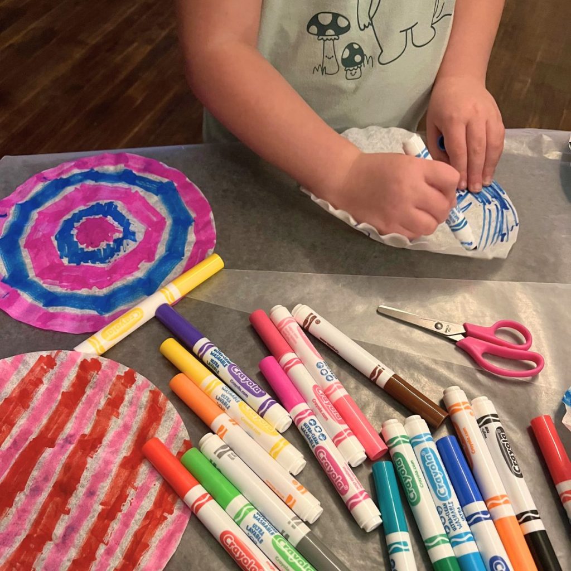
Actual length of the scissors at [478, 340], please. Measure in centimetres. Round it.
=> ~13cm.
From the image, estimate how long the orange marker at [248, 450] really is. Measure in centimetres. Round it.
=> ~13cm.
what is distance of the scissors at [478, 340] to the camera
Measure in centimetres. Round it.
=> ~59cm.
Between the marker at [323, 448] and the orange marker at [248, 450], how far is it? Measure in centimetres. Round it.
=> ~5cm.
